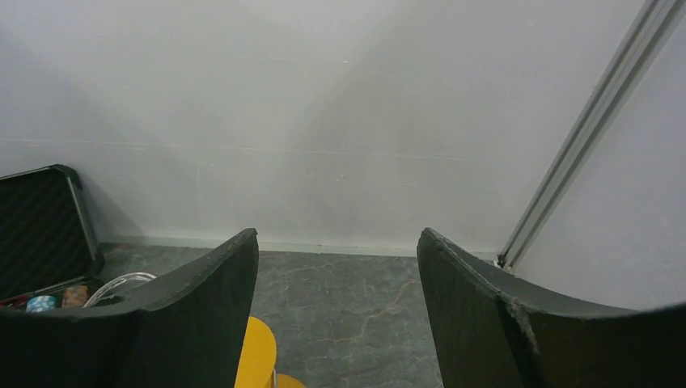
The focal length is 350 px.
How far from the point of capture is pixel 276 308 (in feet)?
2.085

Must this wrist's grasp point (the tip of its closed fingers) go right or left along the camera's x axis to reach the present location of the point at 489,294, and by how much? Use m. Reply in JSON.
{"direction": "right", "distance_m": 0.035}

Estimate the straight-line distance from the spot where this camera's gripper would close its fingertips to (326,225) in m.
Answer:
0.564

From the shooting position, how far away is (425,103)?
1.680 ft

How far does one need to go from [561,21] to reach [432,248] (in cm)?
44.4

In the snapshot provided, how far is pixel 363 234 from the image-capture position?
72.2cm

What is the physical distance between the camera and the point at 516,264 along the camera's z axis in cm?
71.7

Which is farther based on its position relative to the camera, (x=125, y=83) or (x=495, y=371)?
(x=125, y=83)

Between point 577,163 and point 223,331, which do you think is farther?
point 577,163

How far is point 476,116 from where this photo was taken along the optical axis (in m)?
0.521

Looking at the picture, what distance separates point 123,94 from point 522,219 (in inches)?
28.26

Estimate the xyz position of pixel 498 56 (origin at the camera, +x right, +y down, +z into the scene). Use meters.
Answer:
(0.207, -0.182, 0.457)

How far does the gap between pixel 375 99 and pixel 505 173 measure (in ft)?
0.862

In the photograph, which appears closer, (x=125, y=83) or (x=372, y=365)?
(x=125, y=83)

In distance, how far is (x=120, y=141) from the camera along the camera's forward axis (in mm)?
592

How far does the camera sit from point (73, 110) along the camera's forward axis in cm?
55.3

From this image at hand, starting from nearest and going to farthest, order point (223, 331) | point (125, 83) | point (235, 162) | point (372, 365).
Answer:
point (223, 331) → point (125, 83) → point (372, 365) → point (235, 162)

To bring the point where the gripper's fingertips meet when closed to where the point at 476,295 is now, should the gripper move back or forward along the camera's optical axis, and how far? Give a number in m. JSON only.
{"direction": "back", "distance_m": 0.064}

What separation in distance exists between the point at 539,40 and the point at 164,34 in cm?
48.7

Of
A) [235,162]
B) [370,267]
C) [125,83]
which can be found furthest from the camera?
[370,267]

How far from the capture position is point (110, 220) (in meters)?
0.741

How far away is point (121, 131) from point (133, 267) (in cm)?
28.0

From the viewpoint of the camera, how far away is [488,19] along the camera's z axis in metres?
0.427

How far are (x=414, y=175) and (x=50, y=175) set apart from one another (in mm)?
638

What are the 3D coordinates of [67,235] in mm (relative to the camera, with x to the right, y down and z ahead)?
(-489, 72, 619)

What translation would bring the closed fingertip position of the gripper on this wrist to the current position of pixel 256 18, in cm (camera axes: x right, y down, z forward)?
(-10.7, -24.1, 29.3)

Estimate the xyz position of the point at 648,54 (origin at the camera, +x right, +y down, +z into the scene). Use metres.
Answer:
(0.366, -0.168, 0.414)
